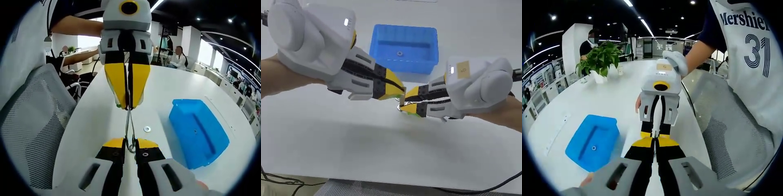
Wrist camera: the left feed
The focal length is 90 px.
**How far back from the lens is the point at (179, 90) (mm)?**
About 347 mm.

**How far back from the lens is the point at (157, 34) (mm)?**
About 2978 mm.

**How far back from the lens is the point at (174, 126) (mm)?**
About 181 mm.

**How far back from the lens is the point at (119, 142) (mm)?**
About 90 mm.

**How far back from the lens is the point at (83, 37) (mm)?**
About 3041 mm.

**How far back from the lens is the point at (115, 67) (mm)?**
About 85 mm.

